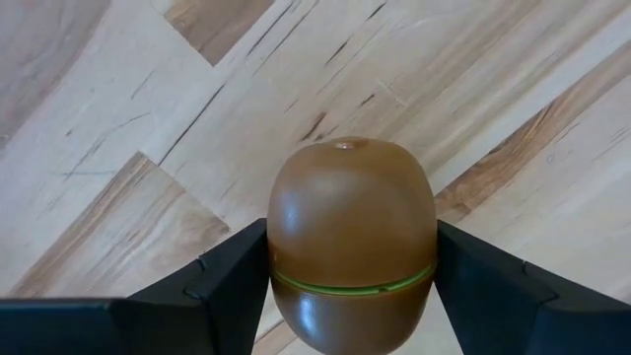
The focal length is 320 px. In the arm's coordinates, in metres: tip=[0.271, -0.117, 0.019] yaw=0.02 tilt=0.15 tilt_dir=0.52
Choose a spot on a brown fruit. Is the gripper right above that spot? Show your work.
Brown fruit: at (351, 215)
Spot straight below the gripper: (347, 236)
Offset right in the image ≈ -0.005 m
Offset up in the image ≈ 0.019 m
Image right, in the arm's axes = (cos(yaw), sin(yaw)) = (cos(0.02), sin(0.02)) = (1.000, 0.020)
Image up, in the arm's axes = (-sin(yaw), cos(yaw)) = (-0.020, 1.000)
Move = offset right · image right + offset up · image up = -0.005 · (1.000, 0.020) + 0.019 · (-0.020, 1.000) = (-0.005, 0.019) m
Target = tip + move = (0.271, -0.117) + (-0.005, 0.019) = (0.266, -0.098) m
Distance to move = √((-0.005)² + 0.019²) = 0.01965 m
Lined up (within 0.02 m)? 0.01965 < 0.02, so yes
